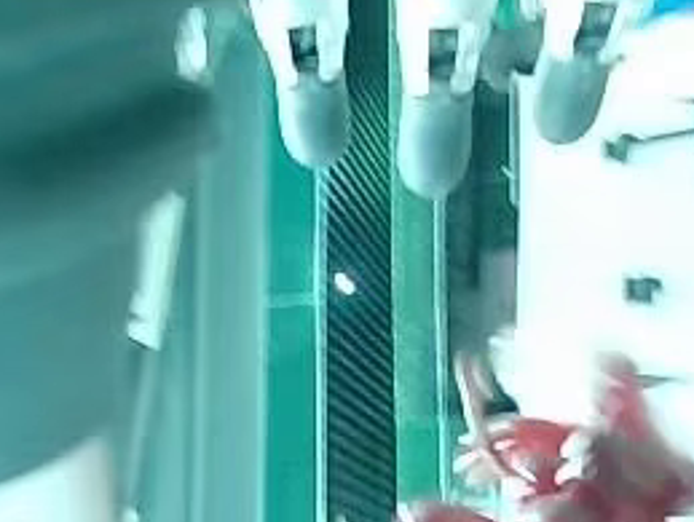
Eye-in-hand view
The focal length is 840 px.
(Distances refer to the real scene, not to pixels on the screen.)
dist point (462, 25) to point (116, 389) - 9.6 cm
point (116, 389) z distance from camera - 10.9 cm
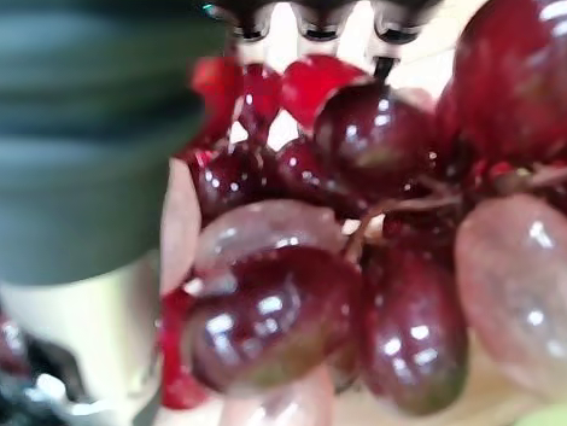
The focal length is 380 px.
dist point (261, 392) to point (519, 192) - 7.4 cm
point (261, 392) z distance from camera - 6.5 cm
